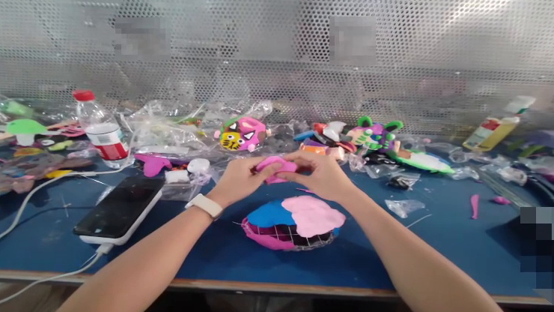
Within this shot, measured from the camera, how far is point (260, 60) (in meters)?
1.218

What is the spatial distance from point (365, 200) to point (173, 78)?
112.1cm

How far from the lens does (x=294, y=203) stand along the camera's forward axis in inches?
15.36

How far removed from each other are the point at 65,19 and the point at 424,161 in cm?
138.1

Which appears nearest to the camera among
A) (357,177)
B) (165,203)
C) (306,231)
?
(306,231)

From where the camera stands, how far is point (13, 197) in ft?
1.306

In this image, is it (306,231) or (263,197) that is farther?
(263,197)

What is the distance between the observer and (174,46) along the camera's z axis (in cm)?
124.0

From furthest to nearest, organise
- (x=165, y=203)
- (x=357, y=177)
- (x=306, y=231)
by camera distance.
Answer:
(x=357, y=177)
(x=165, y=203)
(x=306, y=231)

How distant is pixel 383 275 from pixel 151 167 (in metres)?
0.523

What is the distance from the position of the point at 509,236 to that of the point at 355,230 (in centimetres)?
34.7

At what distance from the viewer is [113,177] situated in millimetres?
502

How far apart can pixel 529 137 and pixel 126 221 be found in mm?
1034

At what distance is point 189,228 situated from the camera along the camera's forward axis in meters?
0.335

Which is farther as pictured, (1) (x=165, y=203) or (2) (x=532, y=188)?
(2) (x=532, y=188)

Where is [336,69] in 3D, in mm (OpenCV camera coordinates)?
(268, -519, 1150)

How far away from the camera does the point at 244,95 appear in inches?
37.13

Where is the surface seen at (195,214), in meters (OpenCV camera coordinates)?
(-0.126, 0.120, 0.349)

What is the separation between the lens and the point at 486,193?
56.9cm

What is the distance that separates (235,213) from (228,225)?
0.038m

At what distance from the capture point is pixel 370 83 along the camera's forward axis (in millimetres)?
1097

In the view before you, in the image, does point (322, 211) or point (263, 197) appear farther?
point (263, 197)

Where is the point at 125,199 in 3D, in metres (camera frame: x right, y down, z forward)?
(-0.278, 0.105, 0.406)
